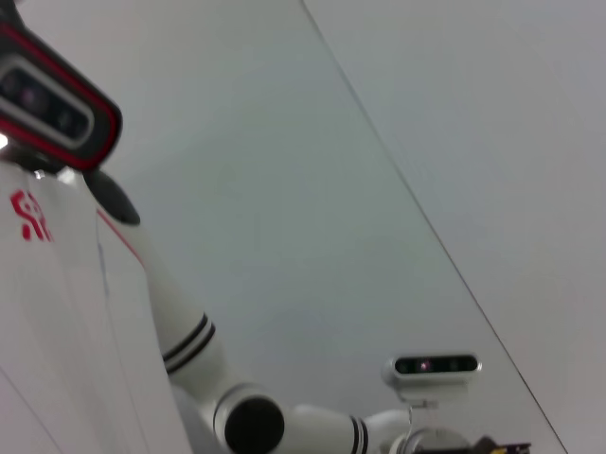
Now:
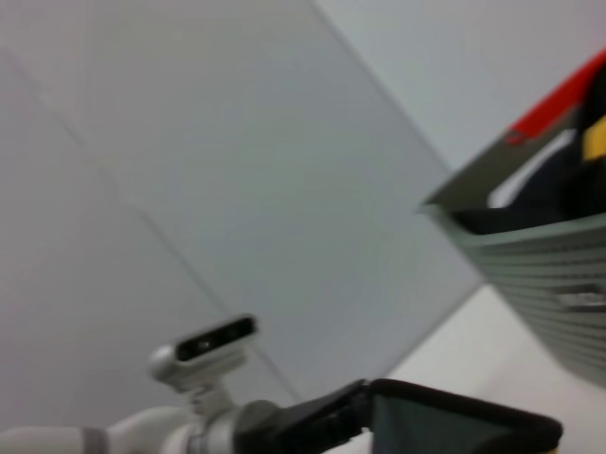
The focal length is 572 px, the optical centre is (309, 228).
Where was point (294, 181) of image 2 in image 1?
[581, 205]
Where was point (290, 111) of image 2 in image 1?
[588, 132]
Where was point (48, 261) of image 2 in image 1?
[340, 243]
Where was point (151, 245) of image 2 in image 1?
[427, 245]
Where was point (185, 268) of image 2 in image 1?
[455, 272]
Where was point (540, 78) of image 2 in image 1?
out of view
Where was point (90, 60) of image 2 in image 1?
[401, 67]
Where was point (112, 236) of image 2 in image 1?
[394, 231]
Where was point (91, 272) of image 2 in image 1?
[372, 260]
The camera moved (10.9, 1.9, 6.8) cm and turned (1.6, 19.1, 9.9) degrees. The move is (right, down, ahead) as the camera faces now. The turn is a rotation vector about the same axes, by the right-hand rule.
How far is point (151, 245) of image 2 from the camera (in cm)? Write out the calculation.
Match in image 1: (427, 245)
Lens distortion: small
Corrected for the turn = (427, 245) rotated by (-1.6, -19.1, -9.9) degrees = (238, 257)
Disparity in x = 238 - 151 = 87 px
Pixels from centre = 238 - 309 = -71 px
Depth = (focal length · move right - pixels from centre · move ahead) / disparity = (572 · 10.9 - (-71) · 6.8) / 87 = (6234.8 - (-482.8)) / 87 = 6717.6 / 87 = 77.2 cm
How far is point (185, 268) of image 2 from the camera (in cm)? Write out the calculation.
Match in image 1: (455, 272)
Lens distortion: small
Corrected for the turn = (455, 272) rotated by (-1.6, -19.1, -9.9) degrees = (269, 278)
Disparity in x = 269 - 185 = 84 px
Pixels from centre = 269 - 309 = -40 px
Depth = (focal length · move right - pixels from centre · move ahead) / disparity = (572 · 10.9 - (-40) · 6.8) / 84 = (6234.8 - (-272)) / 84 = 6506.8 / 84 = 77.5 cm
